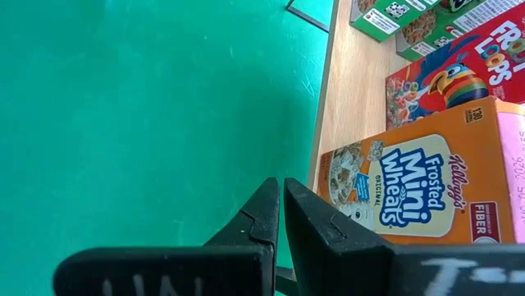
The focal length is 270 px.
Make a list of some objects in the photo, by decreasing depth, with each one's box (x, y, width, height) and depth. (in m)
green cereal box: [396, 0, 127, 61]; 0.244 m
red cereal box: [386, 3, 139, 126]; 0.190 m
orange cereal box: [317, 97, 208, 146]; 0.117 m

